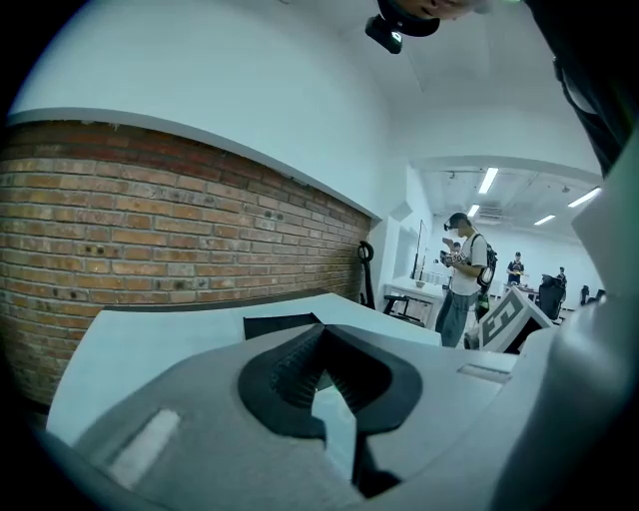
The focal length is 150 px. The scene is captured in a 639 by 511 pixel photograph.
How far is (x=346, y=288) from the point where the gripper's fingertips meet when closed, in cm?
131.1

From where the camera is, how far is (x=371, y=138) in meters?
1.119

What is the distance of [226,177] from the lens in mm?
549

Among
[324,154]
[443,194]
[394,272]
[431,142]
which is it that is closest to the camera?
[324,154]

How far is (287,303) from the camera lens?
0.730 metres

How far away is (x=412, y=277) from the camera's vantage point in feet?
7.286

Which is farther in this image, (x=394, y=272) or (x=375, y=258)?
(x=394, y=272)

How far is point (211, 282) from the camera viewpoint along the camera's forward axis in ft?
1.858

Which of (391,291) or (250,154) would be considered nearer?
(250,154)

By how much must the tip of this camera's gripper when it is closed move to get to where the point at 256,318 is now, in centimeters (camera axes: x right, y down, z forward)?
(-21.1, 15.5, 31.6)

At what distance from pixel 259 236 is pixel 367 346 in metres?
0.733

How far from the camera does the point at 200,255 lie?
52.4 cm

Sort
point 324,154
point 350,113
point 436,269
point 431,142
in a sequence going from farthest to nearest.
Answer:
point 436,269
point 431,142
point 350,113
point 324,154

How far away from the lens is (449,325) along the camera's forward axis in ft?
3.842

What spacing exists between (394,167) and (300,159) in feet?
4.004

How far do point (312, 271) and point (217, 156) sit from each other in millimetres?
835

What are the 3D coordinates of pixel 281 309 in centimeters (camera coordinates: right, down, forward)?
(-18.5, 26.6, 65.5)

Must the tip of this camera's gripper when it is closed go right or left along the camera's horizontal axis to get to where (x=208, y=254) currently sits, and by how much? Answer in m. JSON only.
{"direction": "left", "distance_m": 0.483}

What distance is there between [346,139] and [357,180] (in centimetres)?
30.0

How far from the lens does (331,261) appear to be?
1.151m

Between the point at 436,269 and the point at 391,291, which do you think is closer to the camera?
the point at 391,291

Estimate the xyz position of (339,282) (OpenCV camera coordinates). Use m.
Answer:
(0.159, 0.265, 1.272)

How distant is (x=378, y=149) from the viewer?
4.040 feet

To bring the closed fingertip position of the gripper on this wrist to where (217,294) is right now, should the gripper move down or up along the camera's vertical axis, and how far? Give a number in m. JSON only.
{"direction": "down", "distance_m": 0.140}

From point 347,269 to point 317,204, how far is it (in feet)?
2.175

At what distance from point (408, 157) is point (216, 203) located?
1.737 m

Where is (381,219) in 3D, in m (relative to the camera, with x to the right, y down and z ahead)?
(0.605, -0.333, 1.432)
